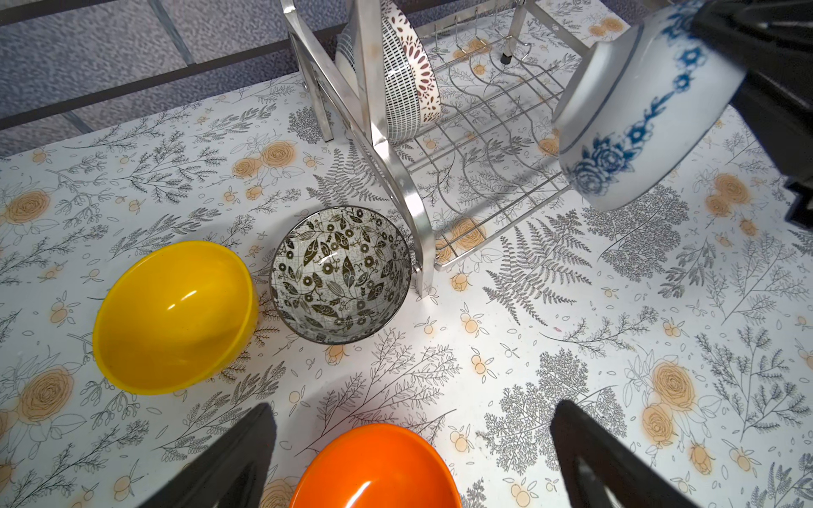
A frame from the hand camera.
* **the yellow bowl at (176, 316) forward offset from the jaw tips along the gripper's pointing direction:** 0.14 m
* **the lattice-patterned bowl at (398, 100) L/R of the jaws:** Left
* **end effector lateral offset to the dark floral bowl at (341, 274):** Left by 0.07 m
* **TCP to the dark floral bowl at (341, 274) along tool axis:** 0.19 m
* **wrist frame vert delta from the gripper's centerline to the lattice-patterned bowl at (398, 100):** Up by 0.09 m
* **fingertip approach distance the lattice-patterned bowl at (398, 100):** 0.22 m
